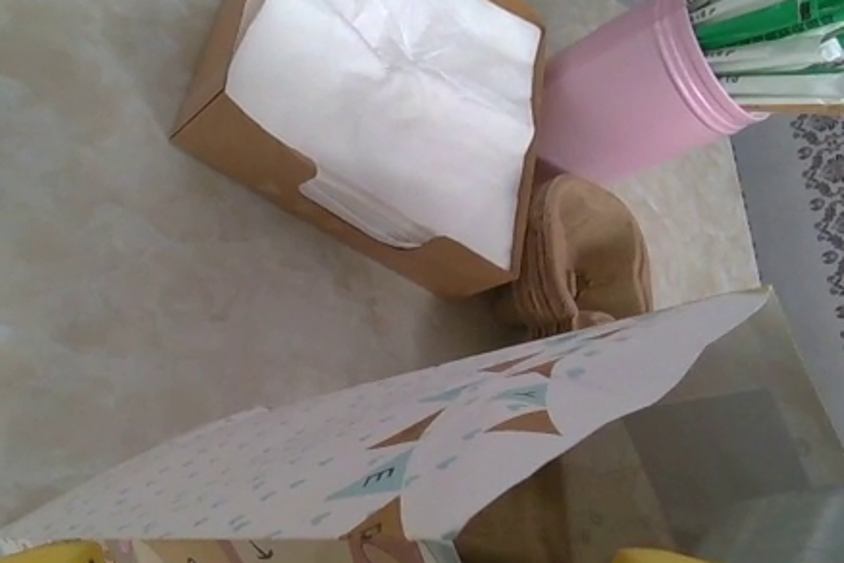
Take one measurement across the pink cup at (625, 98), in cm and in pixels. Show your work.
Physical span ≈ 9.8 cm
Opposite edges: (592, 36), (660, 163)
Apparent span = √((660 - 592)² + (163 - 36)²) = 144 px
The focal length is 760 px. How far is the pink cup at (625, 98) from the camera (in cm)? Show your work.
Distance from the camera = focal length · physical span / apparent span = 760 · 9.8 / 144 = 51.7 cm
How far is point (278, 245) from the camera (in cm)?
42.1
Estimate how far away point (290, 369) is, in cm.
40.5
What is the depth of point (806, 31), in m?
0.40
